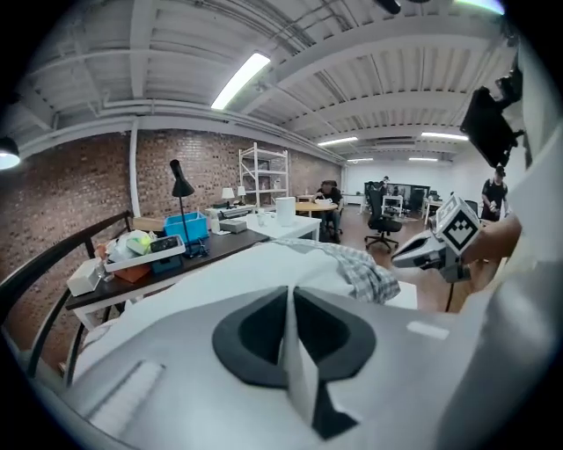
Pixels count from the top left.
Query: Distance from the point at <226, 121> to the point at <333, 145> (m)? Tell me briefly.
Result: It comes to 4.19 meters.
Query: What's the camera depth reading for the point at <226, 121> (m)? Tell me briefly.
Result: Looks like 2.42 meters.
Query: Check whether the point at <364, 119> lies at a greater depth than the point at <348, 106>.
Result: yes
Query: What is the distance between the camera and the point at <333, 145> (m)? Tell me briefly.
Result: About 4.86 meters from the camera.
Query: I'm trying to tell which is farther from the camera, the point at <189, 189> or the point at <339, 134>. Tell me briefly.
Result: The point at <339, 134> is further away.
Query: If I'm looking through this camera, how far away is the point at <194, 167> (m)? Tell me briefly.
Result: About 2.19 meters from the camera.
